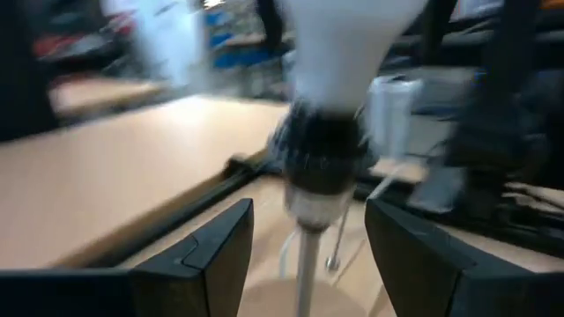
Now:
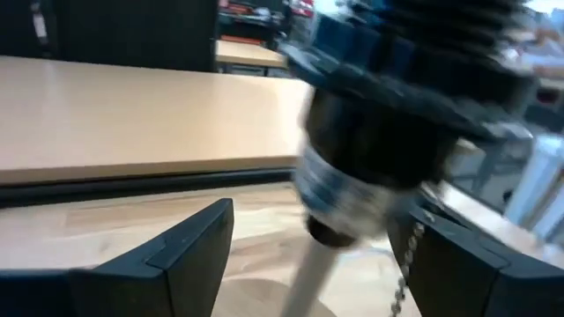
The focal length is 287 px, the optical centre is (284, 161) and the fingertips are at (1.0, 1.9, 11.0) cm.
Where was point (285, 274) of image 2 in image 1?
[261, 274]
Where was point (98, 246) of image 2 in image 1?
out of view
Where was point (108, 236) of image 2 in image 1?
out of view
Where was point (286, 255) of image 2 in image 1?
[256, 257]
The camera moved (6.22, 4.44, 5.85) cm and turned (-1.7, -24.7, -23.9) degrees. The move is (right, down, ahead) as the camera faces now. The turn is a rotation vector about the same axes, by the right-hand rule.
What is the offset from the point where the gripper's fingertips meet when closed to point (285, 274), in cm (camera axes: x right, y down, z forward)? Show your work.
In image 1: (261, 274)
Lens distortion: small
Without the rotation = (261, 274) rotated by (1.7, 24.7, 23.9) degrees = (340, 274)
Parallax in x = 340 - 285 = 55 px
Pixels from centre = 340 - 284 = 56 px
Depth = (focal length * move right - pixels from centre * move ahead) / parallax = (287 * 6.22 - 56 * 5.85) / 55 = (1785.14 - 327.6) / 55 = 1457.54 / 55 = 26.5 cm
Right of the camera = (x - centre x) * depth / focal length = (285 - 284) * 26.5 / 287 = 0.1 cm
Down from the camera = (y - centre y) * depth / focal length = (274 - 161) * 26.5 / 287 = 10.4 cm
Offset = (right, down, depth) - fingertips = (0.1, 10.4, 26.5) - (1.0, 1.9, 11.0) = (-0.9, 8.5, 15.5) cm
Between the fingers? no
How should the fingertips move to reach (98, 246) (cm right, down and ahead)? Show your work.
In image 1: out of view, so can't triangulate
Depth by eye ~ 27.1 cm
Right of the camera ~ -17.9 cm
Down from the camera ~ 8.2 cm
Offset = (right, down, depth) - fingertips = (-17.9, 8.2, 27.1) - (1.0, 1.9, 11.0) = (-18.9, 6.3, 16.1) cm
Between the fingers? no
